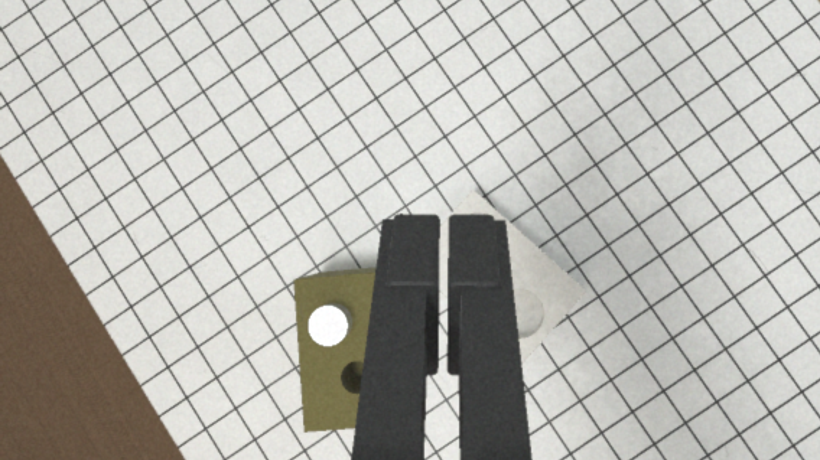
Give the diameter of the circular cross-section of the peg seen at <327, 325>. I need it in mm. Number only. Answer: 21
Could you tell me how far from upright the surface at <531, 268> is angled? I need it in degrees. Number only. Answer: 90
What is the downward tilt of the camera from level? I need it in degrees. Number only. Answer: 83
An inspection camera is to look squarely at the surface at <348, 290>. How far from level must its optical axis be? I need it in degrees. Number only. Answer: 90
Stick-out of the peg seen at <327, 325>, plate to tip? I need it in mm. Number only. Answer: 13
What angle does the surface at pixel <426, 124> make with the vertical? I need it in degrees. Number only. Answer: 90
